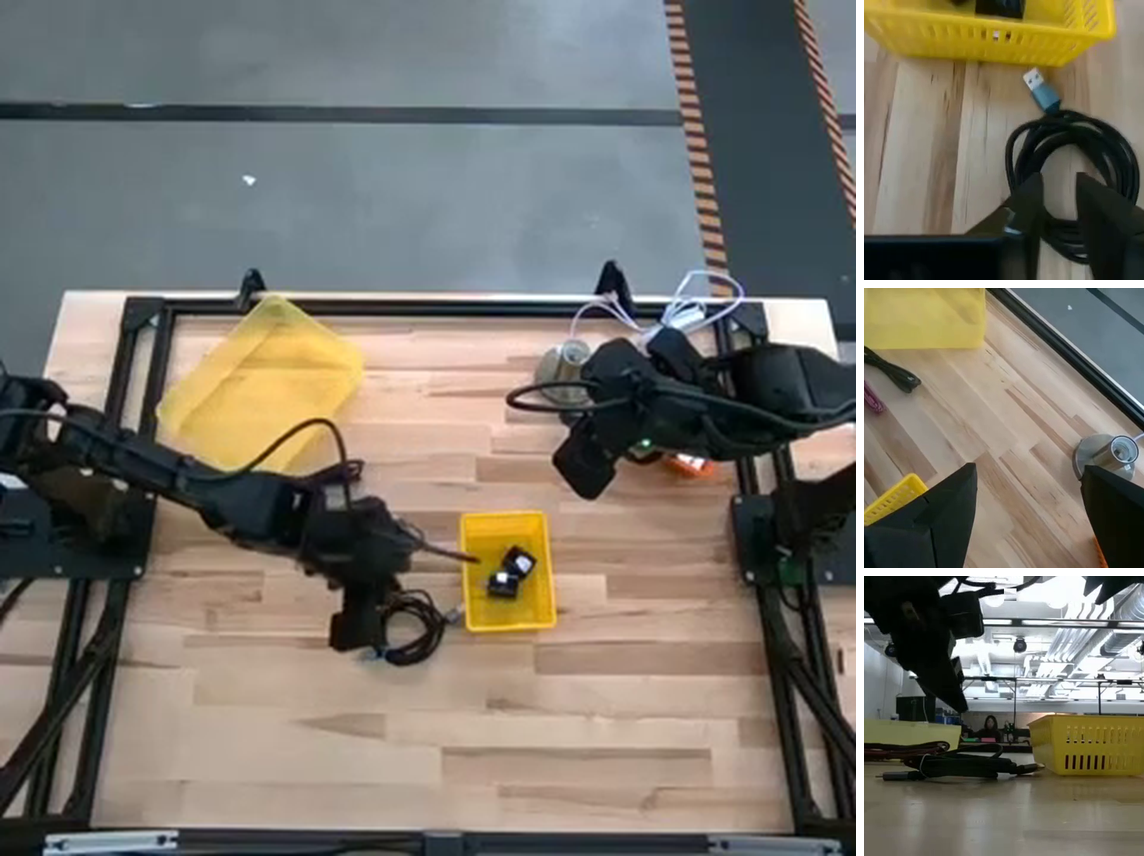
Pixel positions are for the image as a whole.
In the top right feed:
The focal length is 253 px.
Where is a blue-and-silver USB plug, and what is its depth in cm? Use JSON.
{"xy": [1044, 95], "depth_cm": 18.7}
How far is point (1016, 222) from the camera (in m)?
0.06
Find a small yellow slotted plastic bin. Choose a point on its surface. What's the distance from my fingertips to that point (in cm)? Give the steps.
Where the fingertips would meet: at (1064, 186), depth ≈ 11.0 cm
Small yellow slotted plastic bin: at (977, 35), depth ≈ 14.7 cm
Ahead = object depth − fingertip depth = 14.7 − 11.0 = 3.7 cm
Right of the fingertips ≈ -4.7 cm
Down from the fingertips ≈ -8.2 cm
Straight-line distance = √(ahead² + right² + down²) = √(3.7² + (-4.7)² + (-8.2)²) = 10.1 cm
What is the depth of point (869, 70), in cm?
17.0
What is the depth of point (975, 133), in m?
0.18
